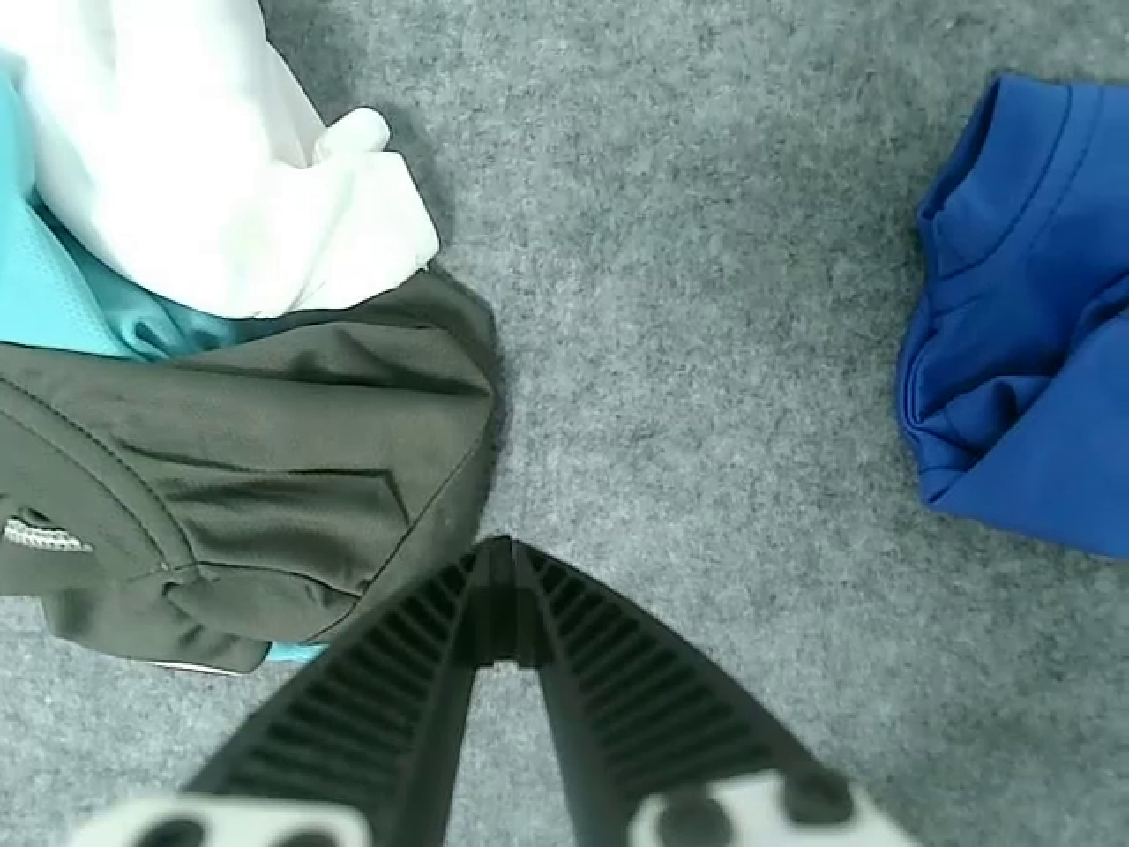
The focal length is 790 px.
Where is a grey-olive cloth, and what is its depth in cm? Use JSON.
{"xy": [209, 507], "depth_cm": 20.3}
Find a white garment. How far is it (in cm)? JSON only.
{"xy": [194, 168], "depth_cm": 19.9}
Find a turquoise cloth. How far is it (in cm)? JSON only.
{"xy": [64, 300], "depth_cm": 19.0}
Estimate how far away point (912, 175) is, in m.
0.231
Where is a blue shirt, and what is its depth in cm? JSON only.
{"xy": [1013, 369], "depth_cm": 21.7}
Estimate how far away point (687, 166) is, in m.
0.235
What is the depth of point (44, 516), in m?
0.204
